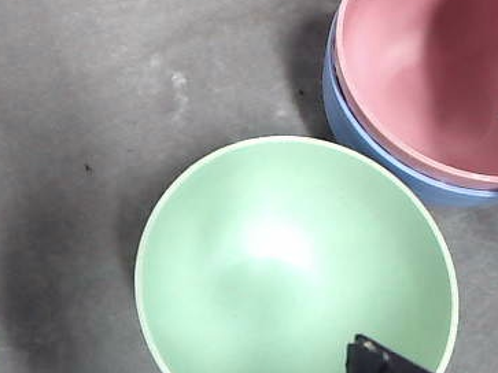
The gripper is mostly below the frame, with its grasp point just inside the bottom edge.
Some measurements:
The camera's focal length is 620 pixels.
Counting only the direction the gripper points, the green bowl at pixel (297,291) is ahead of the jaw tips by 21.2 cm.
From the hand's current position, the green bowl at pixel (297,291) is to the right.
